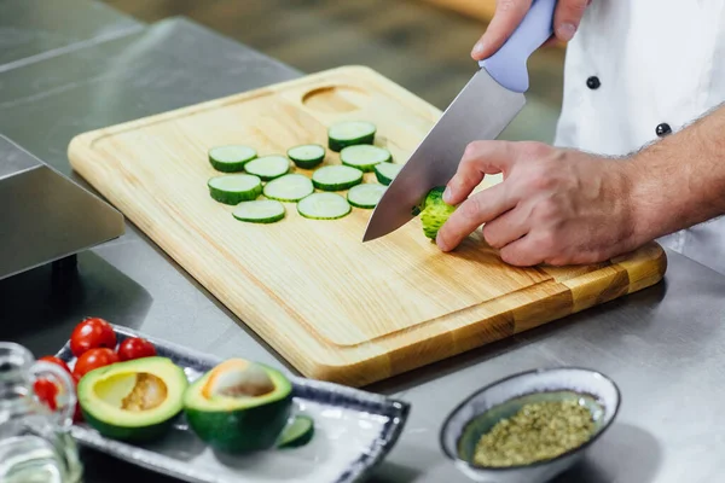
- Between the wooden cutting board located at (330, 260) and the cherry tomato located at (92, 336), which is further from where the shot was taken?
= wooden cutting board
- Give the depth of the cucumber piece located at (235, 187) relative to the camera. (Unit: m) Number only.
= 1.42
- How far into the scene is the avocado half located at (133, 397), counting from the camera? (Unit: m) Number only.
= 1.08
- The spot at (97, 102) nearer to the lens than the spot at (93, 227)? Yes or no?
= no
- Report the depth value at the spot at (63, 294). (Unit: m) Number only.
= 1.28
